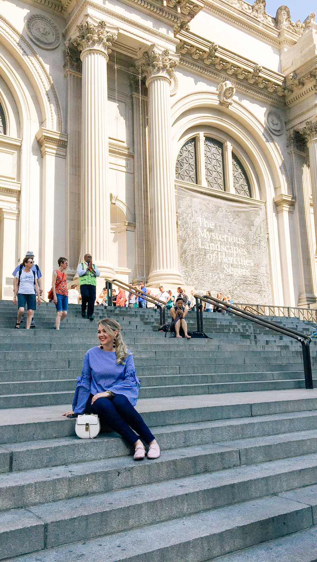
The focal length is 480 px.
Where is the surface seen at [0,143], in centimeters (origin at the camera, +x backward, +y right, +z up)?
(-1711, -558, 489)

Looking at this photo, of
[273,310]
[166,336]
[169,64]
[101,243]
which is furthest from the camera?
[273,310]

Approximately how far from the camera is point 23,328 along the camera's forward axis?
843cm

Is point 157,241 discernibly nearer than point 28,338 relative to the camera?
No

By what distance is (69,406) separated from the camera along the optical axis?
5074mm

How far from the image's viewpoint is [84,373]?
432cm

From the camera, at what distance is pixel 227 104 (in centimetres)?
2402

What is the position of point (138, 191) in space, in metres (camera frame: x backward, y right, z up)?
(-19.98, -0.82, 3.71)

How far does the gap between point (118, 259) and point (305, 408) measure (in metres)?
14.3

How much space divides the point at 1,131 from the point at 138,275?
734cm

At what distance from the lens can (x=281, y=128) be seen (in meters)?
26.4

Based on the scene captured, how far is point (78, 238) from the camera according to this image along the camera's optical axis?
57.9 feet

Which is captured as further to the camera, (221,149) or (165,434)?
(221,149)

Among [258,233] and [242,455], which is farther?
[258,233]

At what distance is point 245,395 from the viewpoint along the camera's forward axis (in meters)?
6.33

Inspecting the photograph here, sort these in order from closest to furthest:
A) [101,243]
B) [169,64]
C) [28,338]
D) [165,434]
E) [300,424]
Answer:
1. [165,434]
2. [300,424]
3. [28,338]
4. [101,243]
5. [169,64]

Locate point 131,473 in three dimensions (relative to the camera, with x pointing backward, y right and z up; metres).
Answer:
(-3.56, -0.20, -1.42)

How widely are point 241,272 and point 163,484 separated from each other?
20268mm

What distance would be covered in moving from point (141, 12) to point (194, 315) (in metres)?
13.1

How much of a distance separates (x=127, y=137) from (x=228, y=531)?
62.1 ft

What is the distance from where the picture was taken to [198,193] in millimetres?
22328

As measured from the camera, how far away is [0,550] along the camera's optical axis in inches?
105

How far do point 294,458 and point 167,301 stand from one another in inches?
447
